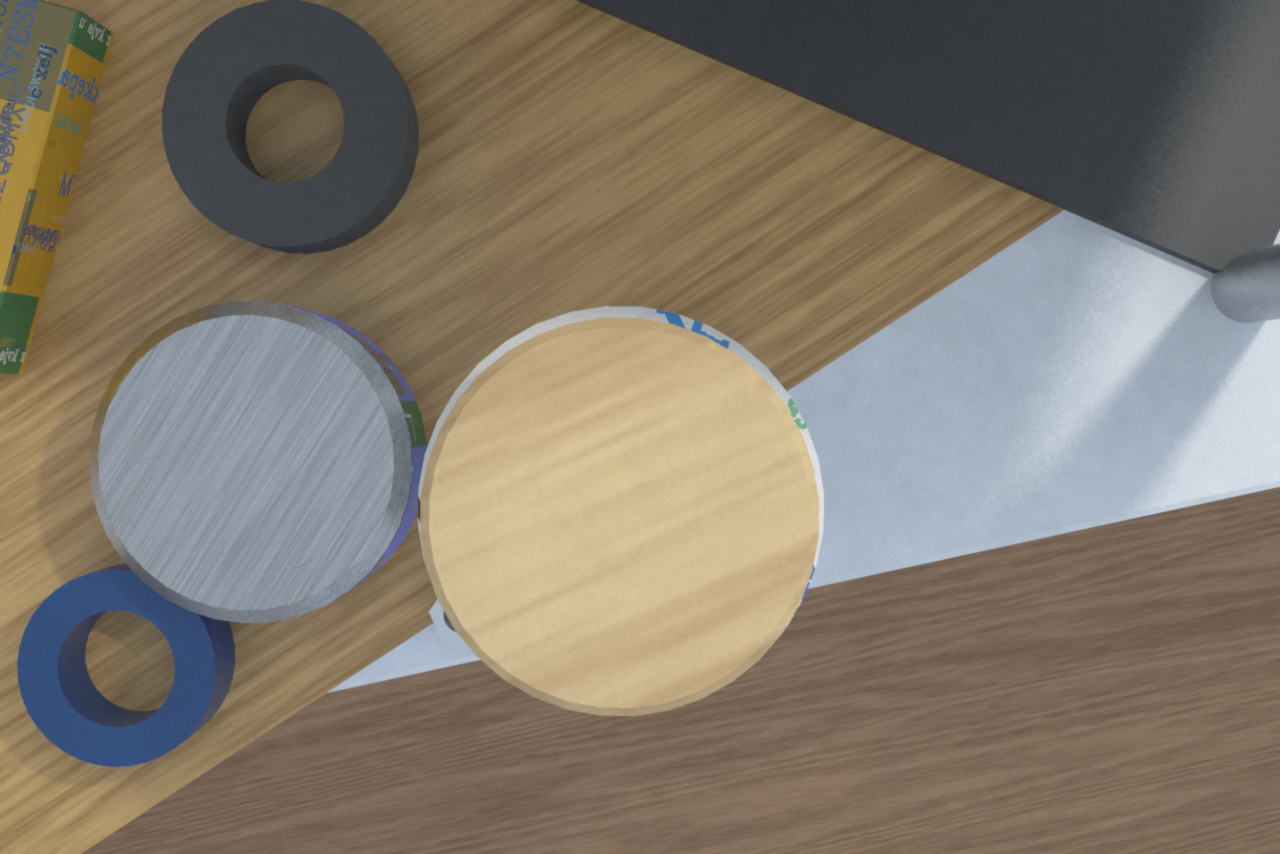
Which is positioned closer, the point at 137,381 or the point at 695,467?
the point at 695,467

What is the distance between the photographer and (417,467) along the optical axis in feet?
1.218

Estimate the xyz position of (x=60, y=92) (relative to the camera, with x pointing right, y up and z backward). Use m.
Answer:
(-0.154, 0.089, -0.368)

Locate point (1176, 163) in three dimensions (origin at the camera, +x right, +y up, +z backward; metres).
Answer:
(0.150, 0.074, -0.387)

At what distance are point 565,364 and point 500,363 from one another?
12mm

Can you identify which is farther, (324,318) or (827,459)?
(827,459)

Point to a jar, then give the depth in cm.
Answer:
(620, 510), 26.2 cm

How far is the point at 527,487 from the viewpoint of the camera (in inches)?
10.31

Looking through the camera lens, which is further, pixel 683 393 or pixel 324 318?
pixel 324 318

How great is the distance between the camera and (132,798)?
1.300 ft

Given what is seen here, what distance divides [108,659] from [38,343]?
0.092 meters

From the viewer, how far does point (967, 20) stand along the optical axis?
386mm

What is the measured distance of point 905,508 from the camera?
395 millimetres

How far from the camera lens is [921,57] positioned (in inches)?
15.20

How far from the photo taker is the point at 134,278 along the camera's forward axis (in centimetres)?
39.3

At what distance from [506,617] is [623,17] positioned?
19.7 cm

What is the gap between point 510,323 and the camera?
393 millimetres

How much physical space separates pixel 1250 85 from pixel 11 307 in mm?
347
